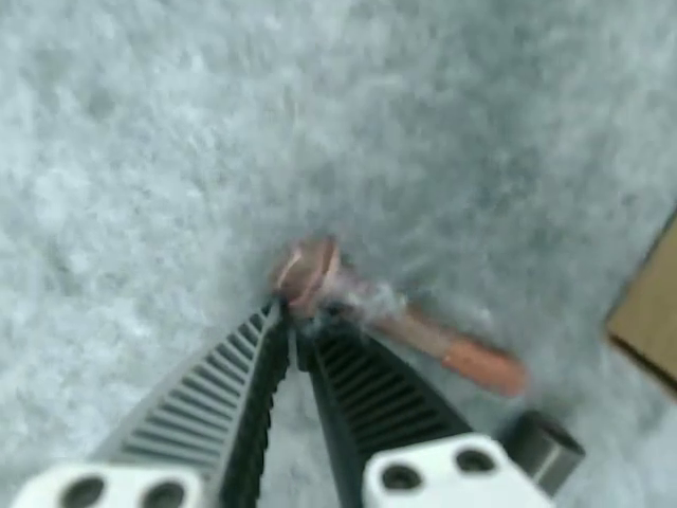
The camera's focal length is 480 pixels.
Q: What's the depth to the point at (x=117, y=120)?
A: The point at (x=117, y=120) sits about 11.0 cm away.
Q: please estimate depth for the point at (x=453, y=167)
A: The camera is 11.9 cm from the point at (x=453, y=167).
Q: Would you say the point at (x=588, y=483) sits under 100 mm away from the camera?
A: No.
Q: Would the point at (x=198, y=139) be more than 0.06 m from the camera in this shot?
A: Yes.
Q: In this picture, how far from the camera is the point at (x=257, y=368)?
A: Looks like 10.0 cm.
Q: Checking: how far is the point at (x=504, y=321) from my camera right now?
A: The camera is 13.0 cm from the point at (x=504, y=321).
